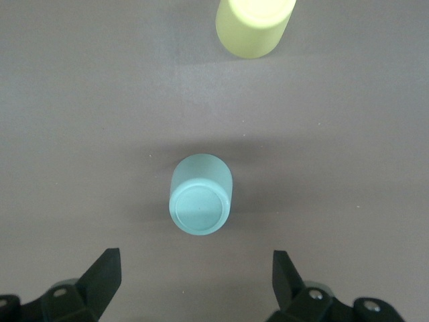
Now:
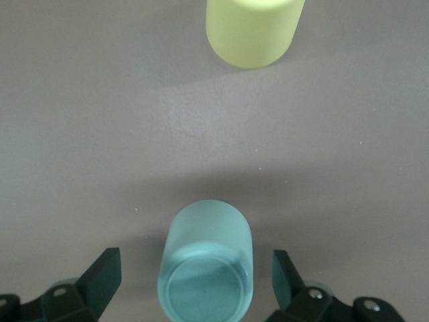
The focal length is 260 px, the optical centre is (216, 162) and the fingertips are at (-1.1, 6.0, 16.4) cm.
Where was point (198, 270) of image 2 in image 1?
[195, 195]
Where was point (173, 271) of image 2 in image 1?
[179, 195]
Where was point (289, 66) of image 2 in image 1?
[275, 59]
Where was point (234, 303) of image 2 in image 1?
[218, 217]
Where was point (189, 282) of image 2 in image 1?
[189, 202]
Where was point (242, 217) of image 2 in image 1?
[227, 167]
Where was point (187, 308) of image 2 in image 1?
[187, 218]
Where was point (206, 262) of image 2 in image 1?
[201, 191]
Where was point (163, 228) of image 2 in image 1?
[169, 171]
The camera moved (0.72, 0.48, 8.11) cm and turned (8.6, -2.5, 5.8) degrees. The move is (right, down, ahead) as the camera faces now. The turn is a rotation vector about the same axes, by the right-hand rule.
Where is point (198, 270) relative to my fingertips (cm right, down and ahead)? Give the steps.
Same point in image 1: (195, 195)
Lens distortion: small
With the camera's turn undone = (195, 195) rotated by (-8.6, 2.5, -5.8) degrees = (211, 237)
Shift in y = 237 - 270 = -33 px
Pixels from centre = 237 - 162 = 75 px
Depth = (focal length * move down - pixels from centre * move ahead) / shift = (260 * 0.48 - 75 * 8.11) / (-33) = (124.8 - 608.25) / (-33) = -483.45 / (-33) = 14.7 cm
Right of the camera = (x - centre x) * depth / focal length = (198 - 216) * 14.7 / 260 = -1.0 cm
Down from the camera = (y - centre y) * depth / focal length = (270 - 162) * 14.7 / 260 = 6.1 cm
Offset = (right, down, depth) - fingertips = (-1.0, 6.1, 14.7) - (-1.1, 6.0, 16.4) = (0.1, 0.1, -1.7) cm
Between the fingers? yes
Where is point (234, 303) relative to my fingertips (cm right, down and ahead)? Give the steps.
Same point in image 1: (218, 217)
Lens distortion: small
With the camera's turn undone = (218, 217) rotated by (-8.6, 2.5, -5.8) degrees = (238, 258)
Shift in y = 258 - 303 = -45 px
Pixels from centre = 258 - 162 = 96 px
Depth = (focal length * move down - pixels from centre * move ahead) / shift = (260 * 0.48 - 96 * 8.11) / (-45) = (124.8 - 778.56) / (-45) = -653.76 / (-45) = 14.5 cm
Right of the camera: about 1.1 cm
Down from the camera: about 8.0 cm
Offset = (right, down, depth) - fingertips = (1.1, 8.0, 14.5) - (-1.1, 6.0, 16.4) = (2.2, 2.0, -1.9) cm
Between the fingers? maybe
